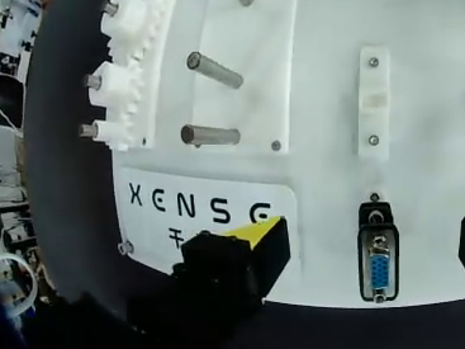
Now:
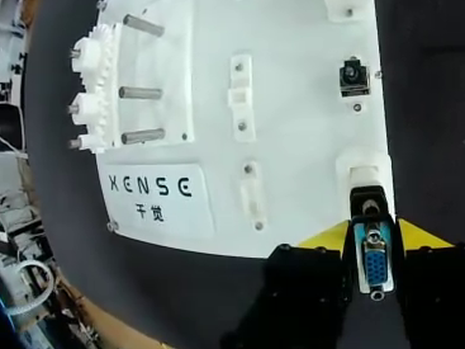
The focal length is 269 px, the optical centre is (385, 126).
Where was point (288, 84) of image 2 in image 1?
[436, 94]
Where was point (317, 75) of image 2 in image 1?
out of view
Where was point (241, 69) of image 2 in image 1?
[375, 65]
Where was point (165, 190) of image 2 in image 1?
[224, 217]
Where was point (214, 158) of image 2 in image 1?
[319, 179]
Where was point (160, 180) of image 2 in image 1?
[217, 202]
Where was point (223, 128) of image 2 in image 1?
[336, 141]
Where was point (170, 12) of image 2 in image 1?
out of view
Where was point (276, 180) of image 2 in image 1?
[410, 212]
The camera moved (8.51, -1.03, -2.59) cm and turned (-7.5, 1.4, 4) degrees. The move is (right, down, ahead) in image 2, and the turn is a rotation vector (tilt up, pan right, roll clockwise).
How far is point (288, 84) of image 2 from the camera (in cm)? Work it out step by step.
In image 1: (436, 94)
Lens distortion: too large to triangulate
Depth ≈ 16.5 cm
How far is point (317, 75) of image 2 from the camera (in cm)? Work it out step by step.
In image 1: out of view, so can't triangulate
Depth ≈ 16.6 cm
